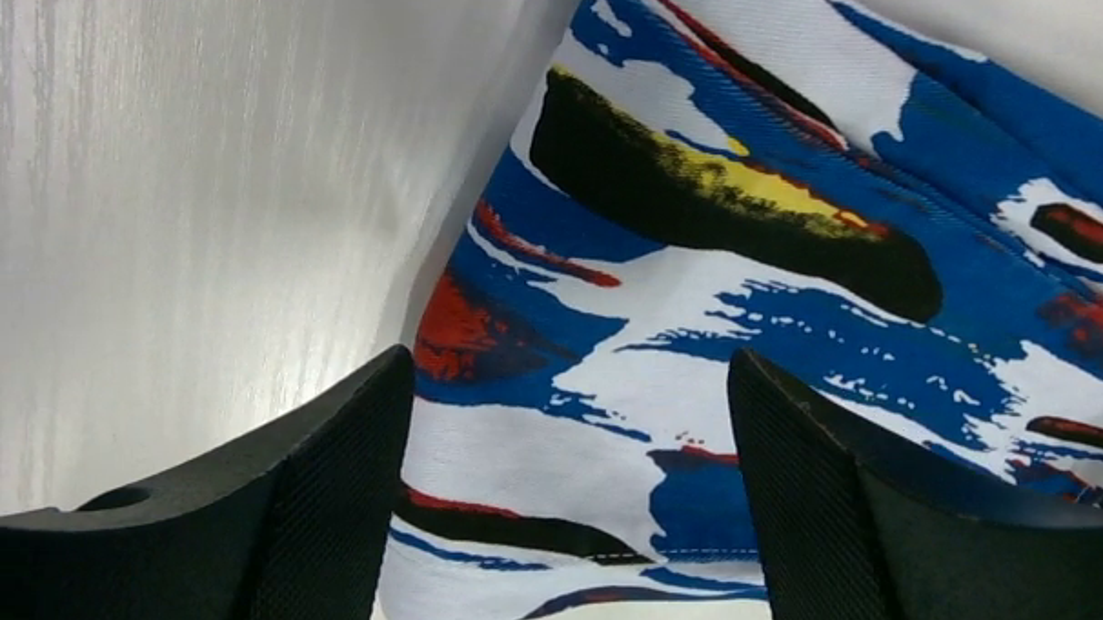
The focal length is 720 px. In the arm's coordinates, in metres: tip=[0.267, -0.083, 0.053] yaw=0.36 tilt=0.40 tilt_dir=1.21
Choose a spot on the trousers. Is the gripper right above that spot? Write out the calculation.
Trousers: at (765, 253)
Spot straight below the gripper: (536, 286)
Gap right in the image ≈ 0.060 m
Gap up in the image ≈ 0.001 m
Image right, in the arm's axes = (cos(yaw), sin(yaw)) = (cos(0.36), sin(0.36)) = (0.936, 0.352)
Image up, in the arm's axes = (-sin(yaw), cos(yaw)) = (-0.352, 0.936)
Move = gap right × image right + gap up × image up = 0.060 × (0.936, 0.352) + 0.001 × (-0.352, 0.936) = (0.056, 0.022) m
Goal = tip + move = (0.267, -0.083) + (0.056, 0.022) = (0.323, -0.061) m
Length of the move = √(0.056² + 0.022²) = 0.060 m
Lined up (within 0.02 m)? 0.060 ≥ 0.02, so no
